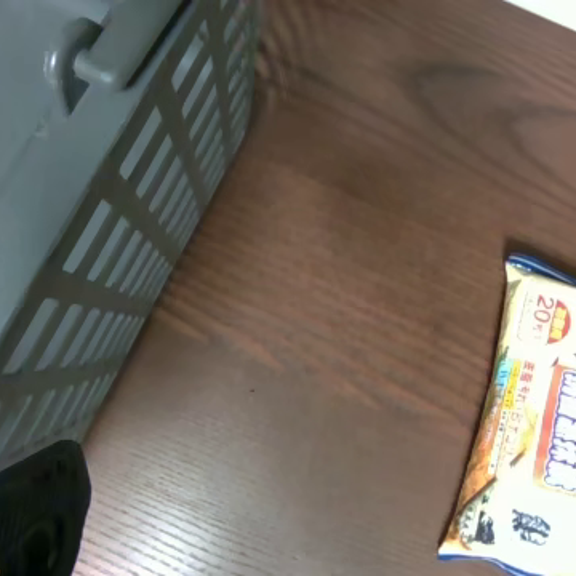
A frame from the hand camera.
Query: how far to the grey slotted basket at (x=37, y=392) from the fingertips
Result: 149 mm
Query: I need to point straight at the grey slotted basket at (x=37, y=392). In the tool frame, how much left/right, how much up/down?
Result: left by 111 mm and down by 48 mm
